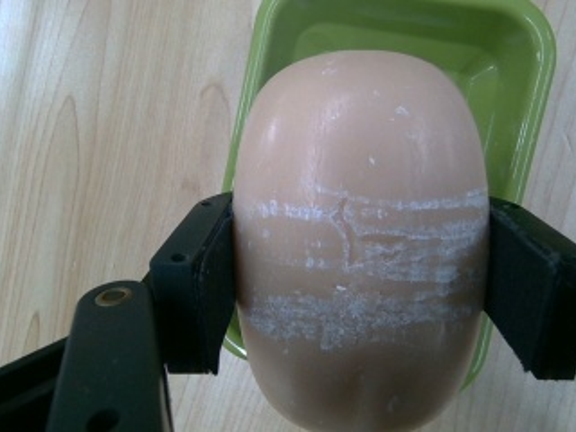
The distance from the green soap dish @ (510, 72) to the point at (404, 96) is 7.2 cm.
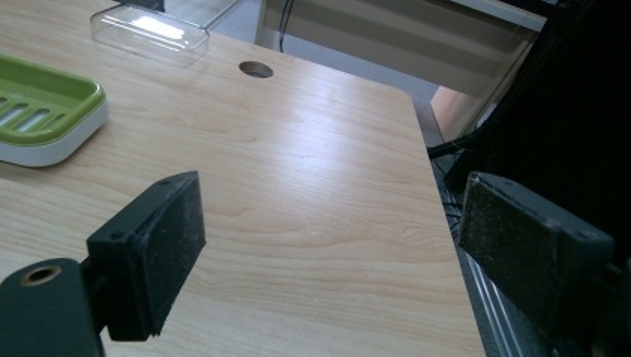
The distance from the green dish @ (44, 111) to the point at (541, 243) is 35.7 cm.
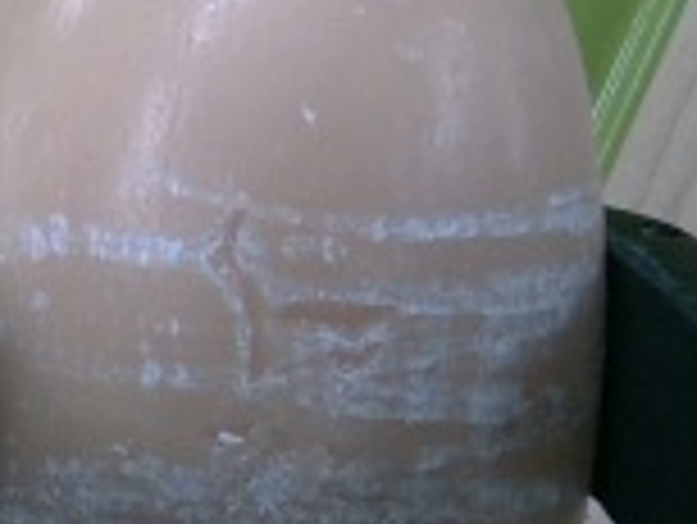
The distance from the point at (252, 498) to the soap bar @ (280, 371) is 1.0 cm.
